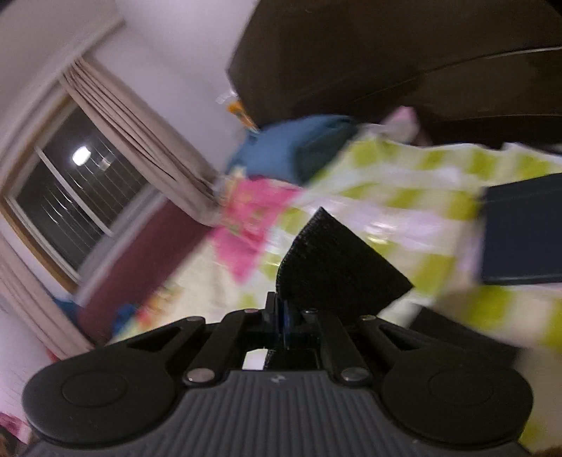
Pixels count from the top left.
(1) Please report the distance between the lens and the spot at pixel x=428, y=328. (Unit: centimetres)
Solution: 23 centimetres
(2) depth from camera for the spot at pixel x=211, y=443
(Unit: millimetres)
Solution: 36 millimetres
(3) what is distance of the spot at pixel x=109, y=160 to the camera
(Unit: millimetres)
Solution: 1964 millimetres
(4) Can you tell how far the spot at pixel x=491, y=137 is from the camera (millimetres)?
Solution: 320 millimetres
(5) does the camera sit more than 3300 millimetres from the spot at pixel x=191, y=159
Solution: no
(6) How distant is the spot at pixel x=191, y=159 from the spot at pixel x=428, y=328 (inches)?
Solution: 84 inches
